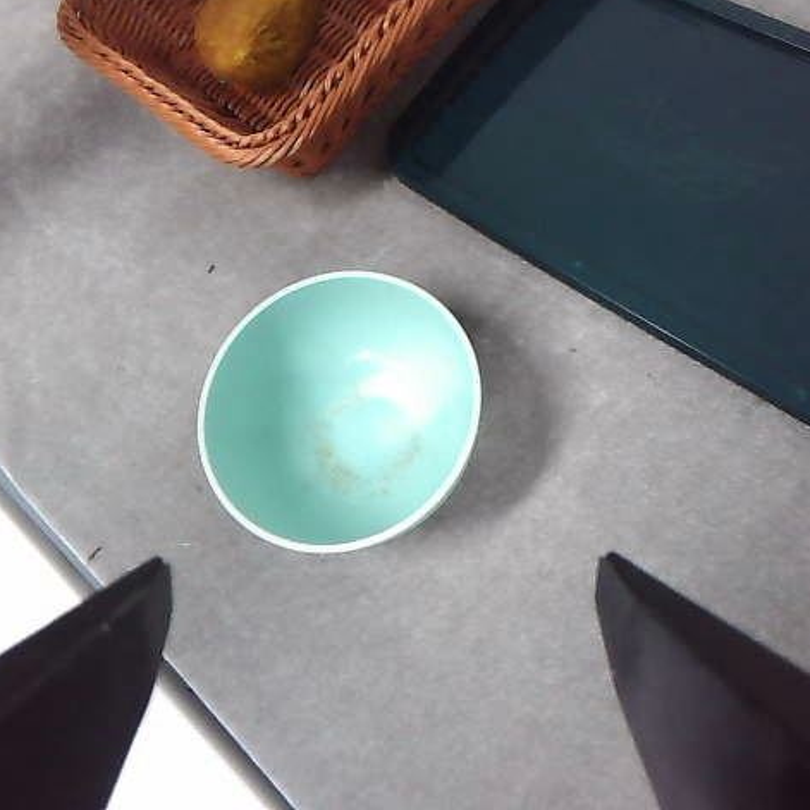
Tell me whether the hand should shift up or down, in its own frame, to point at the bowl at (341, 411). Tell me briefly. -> Move the gripper down.
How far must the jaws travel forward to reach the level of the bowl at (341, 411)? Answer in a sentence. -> In the gripper's forward direction, the gap from the tips to the bowl at (341, 411) measures 0.238m.
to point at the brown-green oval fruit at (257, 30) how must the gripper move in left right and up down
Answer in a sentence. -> In the plane normal to the approach direction, the tool must move to align with the brown-green oval fruit at (257, 30) by 0.066m left and 0.103m up.
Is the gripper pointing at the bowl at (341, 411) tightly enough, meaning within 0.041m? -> No
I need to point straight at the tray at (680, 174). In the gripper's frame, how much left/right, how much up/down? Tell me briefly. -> It's 0.137m right and 0.037m up in the gripper's frame.
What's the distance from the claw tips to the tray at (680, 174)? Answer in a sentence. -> The straight-line distance between the gripper tips and the tray at (680, 174) is 0.305m.
